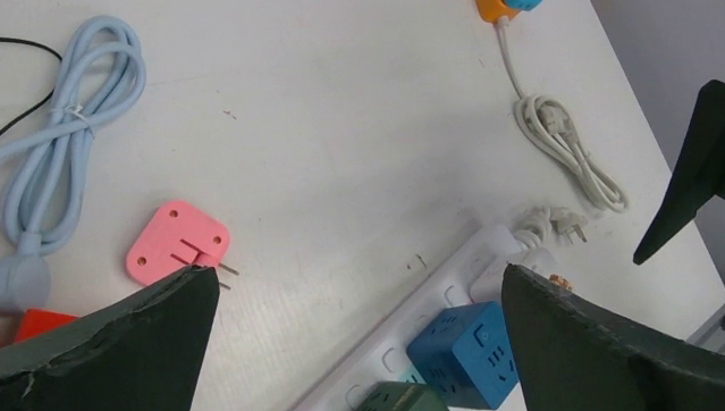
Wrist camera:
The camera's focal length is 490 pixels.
> From where this photo was taken, how far away is pixel x=297, y=8 in millimetres? Answer in a sentence.
Relative to the camera, pixel x=297, y=8 sits at a depth of 477 millimetres.
> What's the range from the camera to pixel x=128, y=363 in millimetres? Answer in a sentence.
From the look of it, pixel x=128, y=363 is 96 millimetres from the camera.
> Camera-to-pixel x=499, y=148 range in millimetres? Answer in a sentence.
The range from the camera to pixel x=499, y=148 is 548 millimetres.
> Along the viewing direction, how far away is pixel x=234, y=8 in millimetres? Answer in a sentence.
The photo places pixel x=234, y=8 at a depth of 446 millimetres.
> Estimate depth: pixel x=245, y=343. In millimetres, please. Answer in a sentence.
From the lens, pixel x=245, y=343 is about 364 millimetres away.
> distance from camera to pixel x=556, y=194 in millimetres? Answer in a sentence.
The camera is separated from pixel x=556, y=194 by 570 millimetres.
> From this vantage point, how far off is pixel x=519, y=66 in millimetres? Answer in a sentence.
Looking through the camera, pixel x=519, y=66 is about 609 millimetres away.
